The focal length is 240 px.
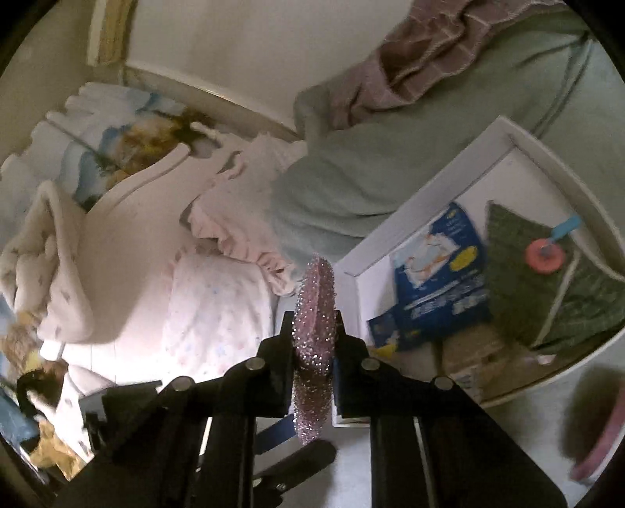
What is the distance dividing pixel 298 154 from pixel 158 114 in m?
0.817

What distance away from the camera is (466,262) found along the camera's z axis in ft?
0.540

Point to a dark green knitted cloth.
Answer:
(547,282)

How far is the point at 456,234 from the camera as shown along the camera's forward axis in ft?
0.627

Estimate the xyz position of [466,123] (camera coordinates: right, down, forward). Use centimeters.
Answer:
(14.5, -12.5, 16.2)

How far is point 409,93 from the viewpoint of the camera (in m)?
0.185

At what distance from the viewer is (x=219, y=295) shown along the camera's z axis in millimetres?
619

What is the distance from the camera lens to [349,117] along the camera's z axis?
0.483 metres

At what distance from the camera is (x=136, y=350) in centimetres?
53.6

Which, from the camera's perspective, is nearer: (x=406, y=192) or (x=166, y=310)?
(x=406, y=192)

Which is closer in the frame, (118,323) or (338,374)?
(338,374)

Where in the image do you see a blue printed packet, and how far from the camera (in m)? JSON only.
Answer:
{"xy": [437, 282], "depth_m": 0.181}

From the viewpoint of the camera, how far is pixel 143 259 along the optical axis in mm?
659

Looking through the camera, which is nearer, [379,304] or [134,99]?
[379,304]

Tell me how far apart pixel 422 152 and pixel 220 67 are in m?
1.165

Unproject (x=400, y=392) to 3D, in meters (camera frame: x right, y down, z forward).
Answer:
(0.029, 0.043, 0.064)

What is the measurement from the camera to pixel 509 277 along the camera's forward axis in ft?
0.335

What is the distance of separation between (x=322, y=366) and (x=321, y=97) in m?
0.701

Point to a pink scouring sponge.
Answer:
(314, 312)

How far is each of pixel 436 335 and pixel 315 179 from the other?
255 mm
